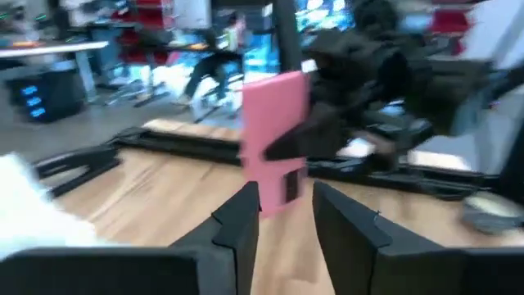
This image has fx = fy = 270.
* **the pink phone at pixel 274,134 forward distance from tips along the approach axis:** 15 centimeters.
